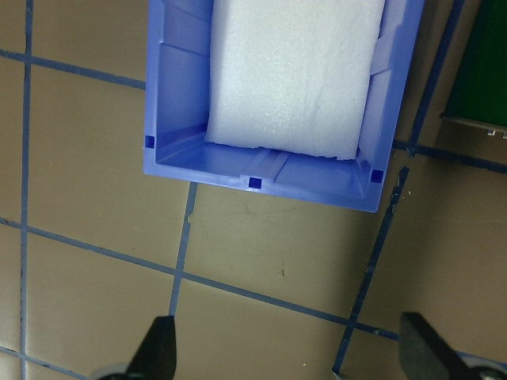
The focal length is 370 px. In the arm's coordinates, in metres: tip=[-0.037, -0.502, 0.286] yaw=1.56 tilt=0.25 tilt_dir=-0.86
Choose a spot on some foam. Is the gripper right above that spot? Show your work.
Foam: pixel (291, 59)
Where the gripper would land: (311, 176)
Gap right in the picture ≈ -0.023 m
Gap up in the picture ≈ 0.129 m
Picture right, in the arm's axes = (cos(yaw), sin(yaw)) = (cos(1.56), sin(1.56)) = (0.011, 1.000)
Picture up, in the arm's axes = (-sin(yaw), cos(yaw)) = (-1.000, 0.011)
Move = gap right × picture right + gap up × picture up = -0.023 × (0.011, 1.000) + 0.129 × (-1.000, 0.011) = (-0.129, -0.022) m
New position = tip + move = (-0.037, -0.502) + (-0.129, -0.022) = (-0.166, -0.524) m
Length of the move = √((-0.129)² + (-0.022)²) = 0.131 m
Lined up (within 0.02 m)? 0.131 ≥ 0.02, so no
